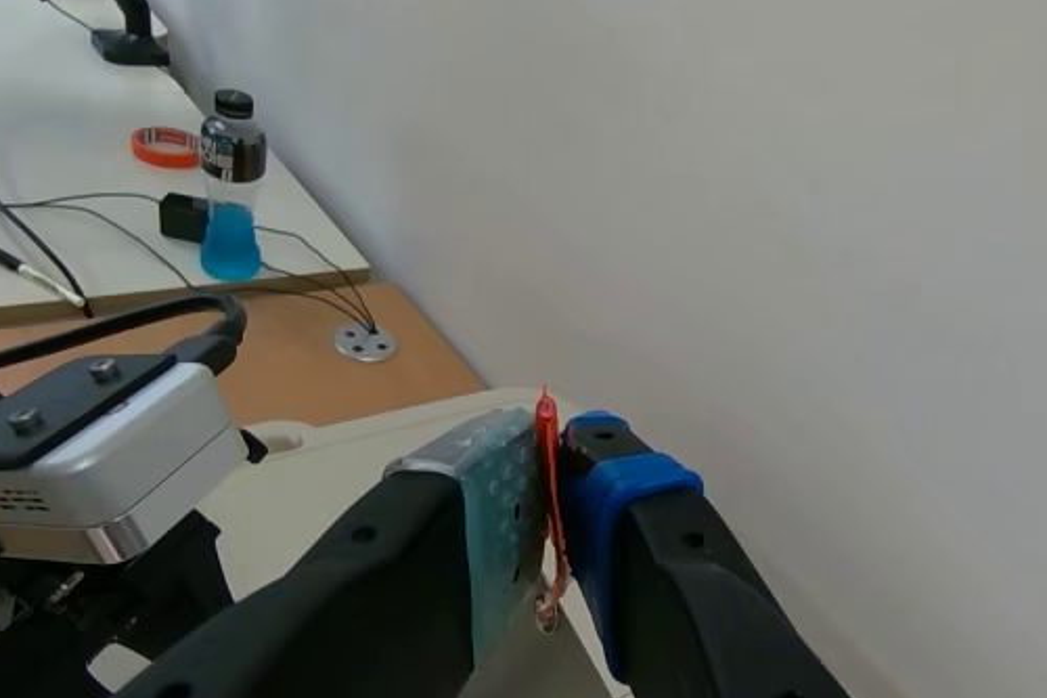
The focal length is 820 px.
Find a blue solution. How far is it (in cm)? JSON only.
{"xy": [231, 256], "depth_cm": 99.0}
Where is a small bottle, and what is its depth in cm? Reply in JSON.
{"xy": [231, 137], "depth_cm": 88.0}
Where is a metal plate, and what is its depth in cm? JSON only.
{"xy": [371, 346], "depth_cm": 99.4}
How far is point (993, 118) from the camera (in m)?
0.513
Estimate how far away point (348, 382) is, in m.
0.935
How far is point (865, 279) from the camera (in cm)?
60.6
